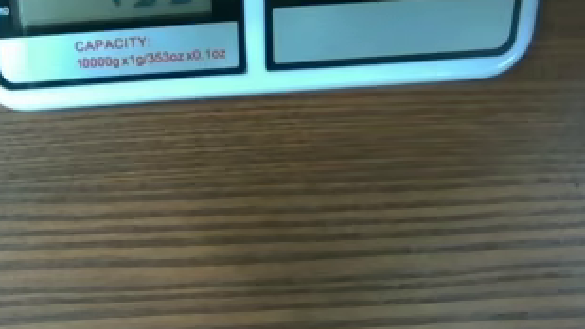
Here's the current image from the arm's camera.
front-most of pixel column 103, row 320, pixel column 65, row 23 ... pixel column 65, row 23
pixel column 84, row 316 camera distance ... 0.197 m
depth of pixel column 451, row 118 ... 0.198 m
pixel column 567, row 110 camera range ... 0.203 m
